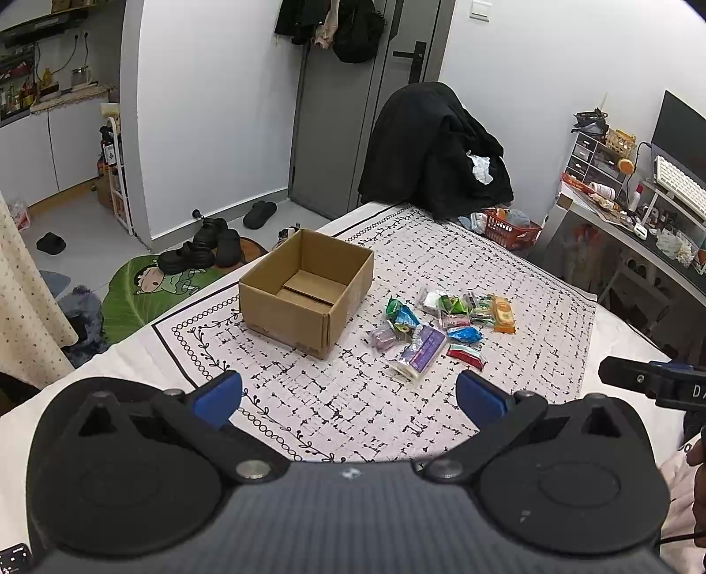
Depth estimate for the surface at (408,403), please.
433 mm
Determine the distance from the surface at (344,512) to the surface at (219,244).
1432 mm
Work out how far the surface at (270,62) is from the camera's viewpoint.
1253 mm
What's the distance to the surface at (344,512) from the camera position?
48 mm
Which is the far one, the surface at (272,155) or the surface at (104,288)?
the surface at (272,155)
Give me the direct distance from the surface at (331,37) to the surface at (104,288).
1435 mm
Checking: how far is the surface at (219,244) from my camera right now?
1340 mm
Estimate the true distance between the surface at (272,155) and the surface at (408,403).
1563 mm
